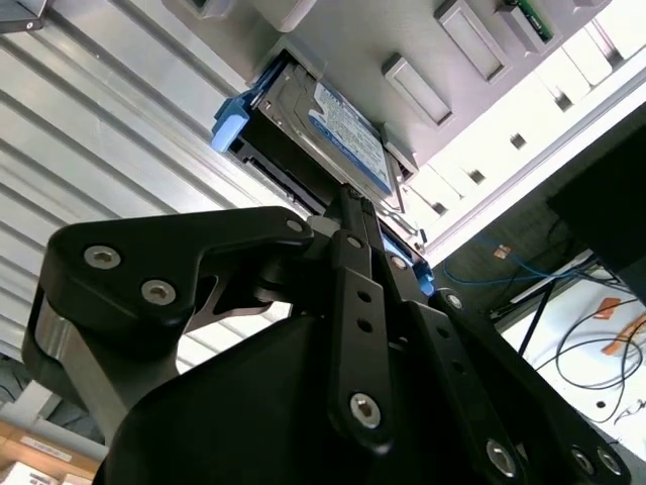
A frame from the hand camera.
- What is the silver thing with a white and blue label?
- a hard disk drive
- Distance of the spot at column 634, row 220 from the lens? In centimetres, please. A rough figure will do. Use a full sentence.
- The photo places the spot at column 634, row 220 at a depth of 94 centimeters.
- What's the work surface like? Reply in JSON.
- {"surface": "ribbed metal", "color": "silver"}
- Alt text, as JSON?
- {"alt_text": "Wrist-camera view of a black robotic gripper reaching toward a hard drive in a black and blue holder, beside a grey panel on a ribbed metal surface"}
